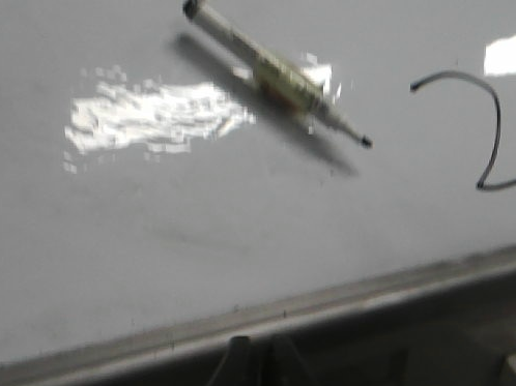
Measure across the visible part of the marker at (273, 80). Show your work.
Actual size ≈ 2.1 cm
Endpoints: (265, 91), (287, 61)
Apparent size = √((287 - 265)² + (91 - 61)²) = 37 px
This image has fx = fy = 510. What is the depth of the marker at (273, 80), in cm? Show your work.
Depth = focal length × actual size / apparent size = 510 × 2.1 / 37 = 28.9 cm
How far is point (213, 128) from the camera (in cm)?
29.0
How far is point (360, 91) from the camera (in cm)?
32.6
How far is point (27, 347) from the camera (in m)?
0.232
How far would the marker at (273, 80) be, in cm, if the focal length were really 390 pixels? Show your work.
Depth = focal length × actual size / apparent size = 390 × 2.1 / 37 = 22.1 cm
